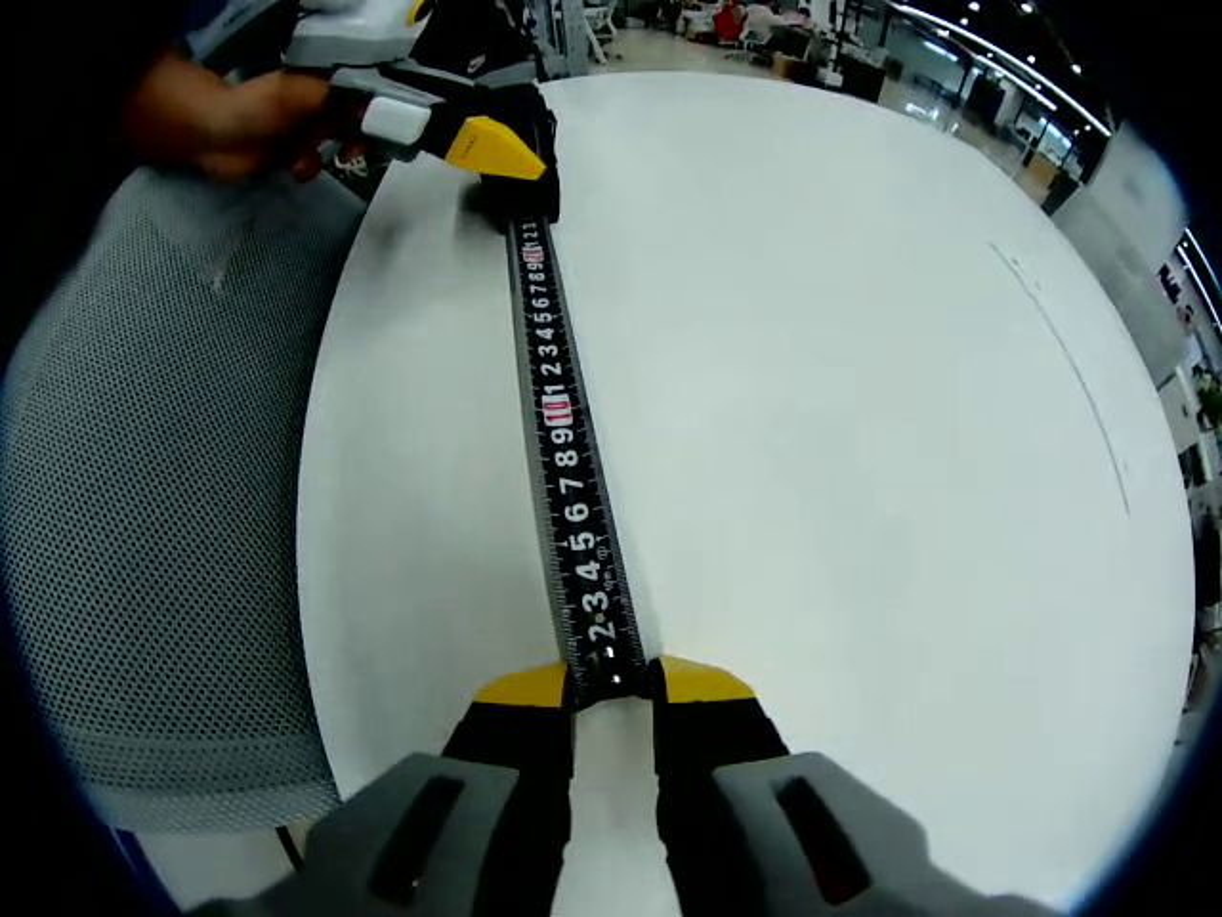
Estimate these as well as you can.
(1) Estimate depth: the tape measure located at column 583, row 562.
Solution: Around 12.7 cm.
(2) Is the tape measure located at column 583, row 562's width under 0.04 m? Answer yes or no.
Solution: Yes.
